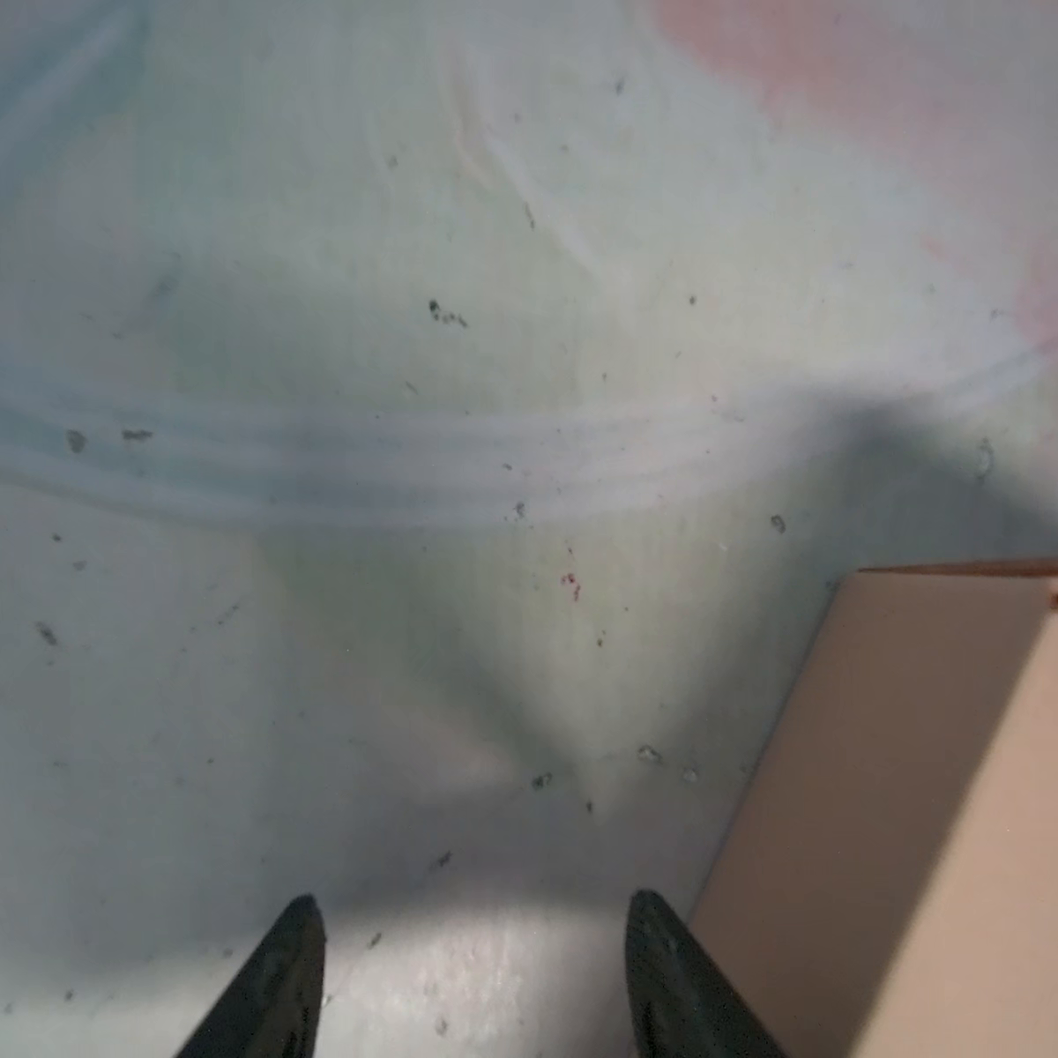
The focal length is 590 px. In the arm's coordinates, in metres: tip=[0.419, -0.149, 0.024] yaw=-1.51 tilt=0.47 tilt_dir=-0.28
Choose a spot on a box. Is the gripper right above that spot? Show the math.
Box: pixel (1031, 857)
Spot straight below the gripper: (451, 873)
Error right in the image ≈ 0.072 m
Error up in the image ≈ 0.016 m
Image right, in the arm's axes = (cos(yaw), sin(yaw)) = (cos(-1.51), sin(-1.51)) = (0.061, -0.998)
Image up, in the arm's axes = (-sin(yaw), cos(yaw)) = (0.998, 0.061)
Move = error right × image right + error up × image up = 0.072 × (0.061, -0.998) + 0.016 × (0.998, 0.061) = (0.020, -0.071) m
Goal = tip + move = (0.419, -0.149) + (0.020, -0.071) = (0.439, -0.220) m
Distance to move = √(0.020² + (-0.071)²) = 0.074 m
Lined up (within 0.02 m)? 0.074 ≥ 0.02, so no
